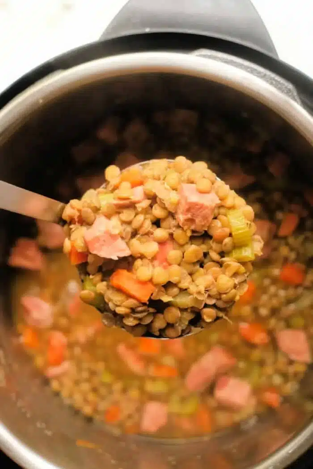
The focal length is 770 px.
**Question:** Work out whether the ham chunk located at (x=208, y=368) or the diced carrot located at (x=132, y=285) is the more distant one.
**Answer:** ham chunk

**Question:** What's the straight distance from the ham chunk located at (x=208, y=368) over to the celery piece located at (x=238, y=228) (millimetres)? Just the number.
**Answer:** 109

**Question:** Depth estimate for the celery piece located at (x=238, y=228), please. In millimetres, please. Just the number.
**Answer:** 332

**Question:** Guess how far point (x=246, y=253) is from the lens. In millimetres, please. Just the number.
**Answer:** 336

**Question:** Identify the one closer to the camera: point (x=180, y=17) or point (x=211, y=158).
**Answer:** point (x=180, y=17)

